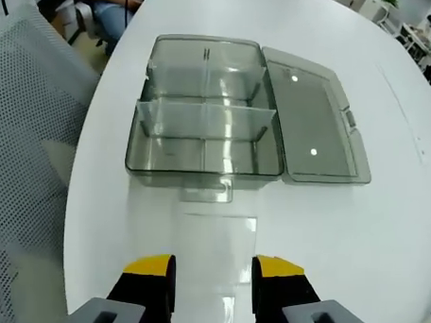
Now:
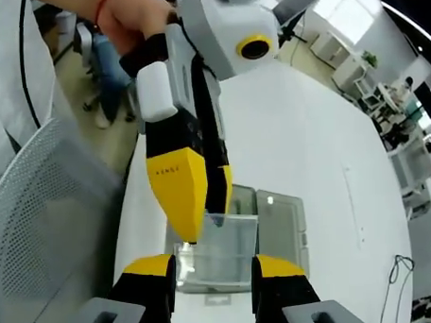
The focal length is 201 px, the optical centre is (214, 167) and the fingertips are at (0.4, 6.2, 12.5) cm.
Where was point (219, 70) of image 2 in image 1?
out of view
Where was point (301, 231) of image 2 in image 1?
[344, 109]
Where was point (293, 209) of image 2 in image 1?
[325, 83]
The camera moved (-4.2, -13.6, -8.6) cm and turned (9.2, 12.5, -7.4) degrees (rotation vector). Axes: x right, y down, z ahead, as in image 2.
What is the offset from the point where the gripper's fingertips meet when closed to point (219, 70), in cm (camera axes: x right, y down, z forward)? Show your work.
Same point in image 1: out of view, so can't triangulate
Depth ≈ 15.4 cm
Right of the camera ≈ 0.5 cm
Down from the camera ≈ -8.2 cm
From the fingertips = (right, down, depth) - fingertips = (0.5, -8.2, 15.4) - (0.4, 6.2, 12.5) = (0.1, -14.4, 2.9) cm
Is that point where the fingertips would close? no
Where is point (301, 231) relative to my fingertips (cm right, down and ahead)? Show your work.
Same point in image 1: (344, 109)
Lens distortion: too large to triangulate
Depth ≈ 32.8 cm
Right of the camera ≈ 16.0 cm
Down from the camera ≈ 11.7 cm
From the fingertips = (right, down, depth) - fingertips = (16.0, 11.7, 32.8) - (0.4, 6.2, 12.5) = (15.6, 5.5, 20.3) cm
Is that point where the fingertips would close? no
